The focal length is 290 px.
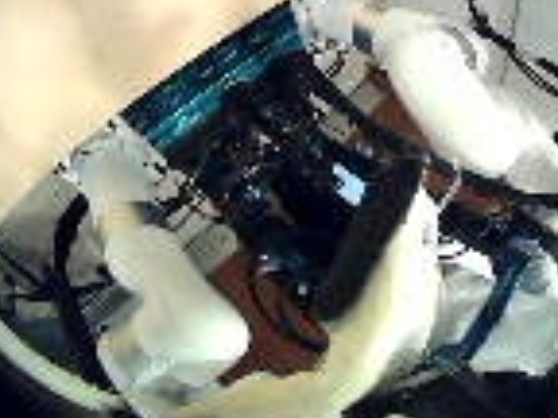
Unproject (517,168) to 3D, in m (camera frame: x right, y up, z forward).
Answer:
(0.234, 0.013, 0.252)

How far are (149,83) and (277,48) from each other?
233 millimetres

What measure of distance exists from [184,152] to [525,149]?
52.4 cm

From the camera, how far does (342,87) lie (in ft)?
5.77

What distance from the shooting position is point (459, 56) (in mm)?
248

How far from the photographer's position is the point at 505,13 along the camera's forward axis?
0.78 metres

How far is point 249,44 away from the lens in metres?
0.45

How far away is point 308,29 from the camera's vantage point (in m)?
0.46

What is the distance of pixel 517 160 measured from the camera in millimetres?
249

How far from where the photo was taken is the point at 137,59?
1.091 feet

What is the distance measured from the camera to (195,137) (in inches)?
21.65

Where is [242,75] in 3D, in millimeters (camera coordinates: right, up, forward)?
(-70, 212, 486)

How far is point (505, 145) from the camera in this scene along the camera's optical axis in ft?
0.80

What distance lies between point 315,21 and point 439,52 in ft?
0.90

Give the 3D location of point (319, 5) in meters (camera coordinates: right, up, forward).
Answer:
(0.051, 0.323, 0.412)
